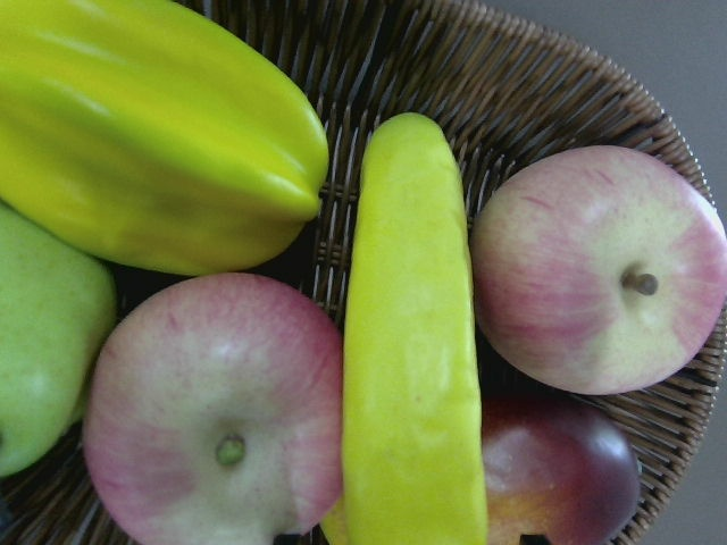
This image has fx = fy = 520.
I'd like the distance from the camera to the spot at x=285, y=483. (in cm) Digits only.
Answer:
13.9
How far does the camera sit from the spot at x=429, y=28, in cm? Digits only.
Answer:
17.4
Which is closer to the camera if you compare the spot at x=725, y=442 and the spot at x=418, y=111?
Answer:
spot at x=418, y=111
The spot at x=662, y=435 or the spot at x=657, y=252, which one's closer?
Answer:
spot at x=657, y=252
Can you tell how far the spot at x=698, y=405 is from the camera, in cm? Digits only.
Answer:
21.0
